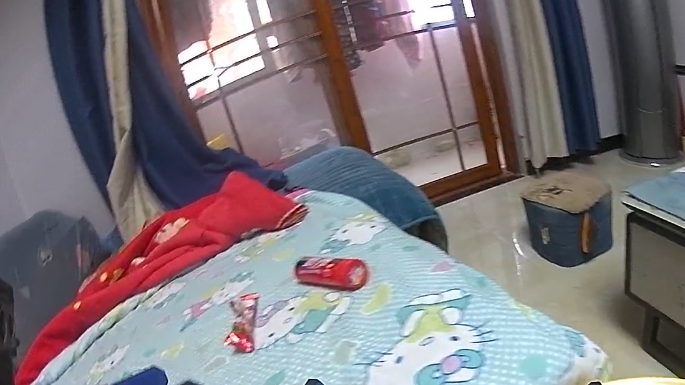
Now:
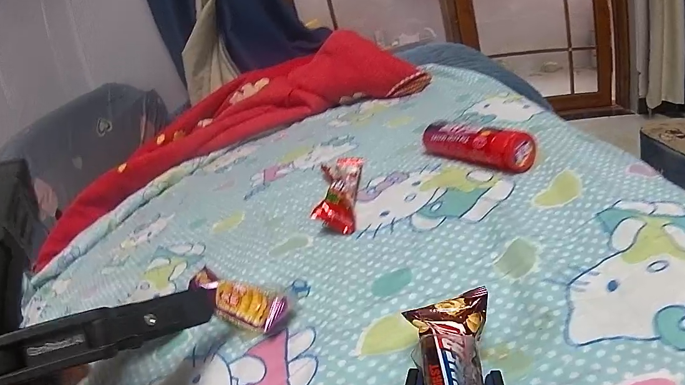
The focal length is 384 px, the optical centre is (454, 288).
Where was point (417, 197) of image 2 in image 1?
[291, 319]
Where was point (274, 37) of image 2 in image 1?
[186, 162]
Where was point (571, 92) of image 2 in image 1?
[462, 169]
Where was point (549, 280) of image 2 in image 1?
[359, 363]
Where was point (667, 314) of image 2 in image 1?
[425, 370]
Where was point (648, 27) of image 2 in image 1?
[523, 91]
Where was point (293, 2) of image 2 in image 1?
[199, 122]
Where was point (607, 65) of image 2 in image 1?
[492, 136]
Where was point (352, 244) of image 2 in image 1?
[253, 359]
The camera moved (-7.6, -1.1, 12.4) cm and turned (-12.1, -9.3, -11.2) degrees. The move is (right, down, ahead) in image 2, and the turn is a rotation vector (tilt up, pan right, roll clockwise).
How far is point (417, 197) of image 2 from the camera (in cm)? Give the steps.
Same point in image 1: (291, 319)
Lens distortion: too large to triangulate
Depth by eye ≈ 26.8 cm
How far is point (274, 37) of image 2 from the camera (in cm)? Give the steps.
Same point in image 1: (186, 162)
Lens distortion: too large to triangulate
Depth by eye ≈ 113.1 cm
